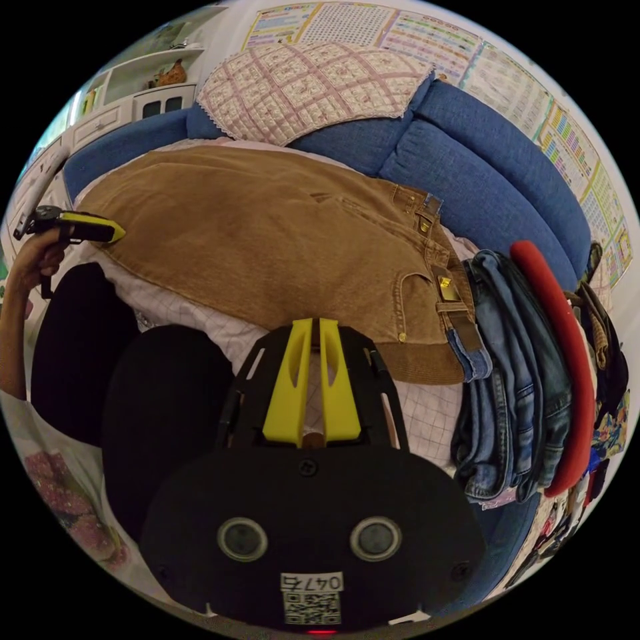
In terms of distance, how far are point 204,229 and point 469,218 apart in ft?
3.99

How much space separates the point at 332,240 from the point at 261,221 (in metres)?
0.19

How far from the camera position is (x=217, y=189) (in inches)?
17.93

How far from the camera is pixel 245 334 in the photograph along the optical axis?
1.051 feet

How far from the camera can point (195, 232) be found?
1.224ft

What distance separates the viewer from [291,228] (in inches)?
16.92

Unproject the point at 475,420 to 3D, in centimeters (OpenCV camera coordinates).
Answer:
(35.8, 22.2, 31.7)

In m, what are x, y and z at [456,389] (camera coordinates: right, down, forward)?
(0.342, 0.162, 0.389)

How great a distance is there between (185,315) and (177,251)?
17.6 centimetres

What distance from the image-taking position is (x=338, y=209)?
0.52 m

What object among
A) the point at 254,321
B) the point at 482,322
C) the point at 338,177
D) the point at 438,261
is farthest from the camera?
the point at 338,177

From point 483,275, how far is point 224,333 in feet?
2.21

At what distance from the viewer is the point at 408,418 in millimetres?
333

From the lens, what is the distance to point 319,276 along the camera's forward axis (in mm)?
388

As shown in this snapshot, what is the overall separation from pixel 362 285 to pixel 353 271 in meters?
0.04

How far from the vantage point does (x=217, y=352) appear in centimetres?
30.9

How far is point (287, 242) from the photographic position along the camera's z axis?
40.7cm

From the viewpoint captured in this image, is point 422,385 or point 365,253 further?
point 365,253

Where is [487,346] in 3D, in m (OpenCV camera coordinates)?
(0.428, 0.054, 0.373)

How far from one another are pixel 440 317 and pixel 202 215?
706mm

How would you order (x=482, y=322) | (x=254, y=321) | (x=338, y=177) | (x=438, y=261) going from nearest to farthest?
(x=254, y=321) < (x=482, y=322) < (x=438, y=261) < (x=338, y=177)

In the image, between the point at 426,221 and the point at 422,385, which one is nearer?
the point at 422,385

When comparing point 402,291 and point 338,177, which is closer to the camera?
point 402,291
